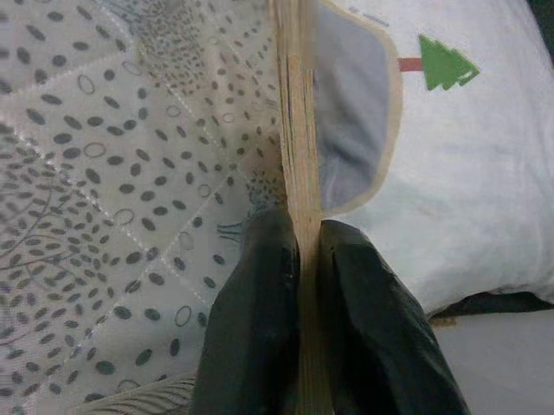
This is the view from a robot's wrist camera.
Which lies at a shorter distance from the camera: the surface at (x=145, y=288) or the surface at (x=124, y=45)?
The surface at (x=145, y=288)

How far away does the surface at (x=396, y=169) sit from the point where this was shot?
23.8 cm

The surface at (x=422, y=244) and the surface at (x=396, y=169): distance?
5.3 cm

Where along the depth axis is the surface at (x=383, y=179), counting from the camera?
24.3 cm

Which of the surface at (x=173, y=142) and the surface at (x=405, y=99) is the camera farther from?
The surface at (x=405, y=99)

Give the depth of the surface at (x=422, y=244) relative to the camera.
23.3 cm

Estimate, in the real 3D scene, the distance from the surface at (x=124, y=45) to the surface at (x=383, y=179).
18.2 cm

